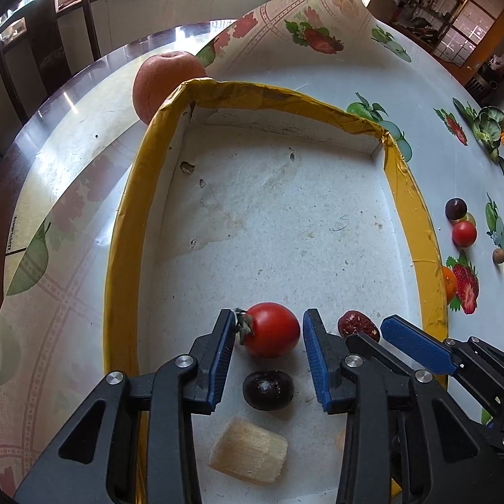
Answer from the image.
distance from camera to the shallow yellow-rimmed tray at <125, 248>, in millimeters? 94 millimeters
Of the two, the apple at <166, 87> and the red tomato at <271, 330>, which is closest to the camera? the red tomato
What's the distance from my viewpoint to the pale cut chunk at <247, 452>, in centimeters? 8.3 centimeters
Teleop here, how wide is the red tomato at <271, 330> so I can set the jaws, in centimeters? 2.9 centimeters
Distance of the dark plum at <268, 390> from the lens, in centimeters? 10.6 centimeters
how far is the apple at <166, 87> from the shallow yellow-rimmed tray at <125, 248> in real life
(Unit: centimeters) 13.5 centimeters
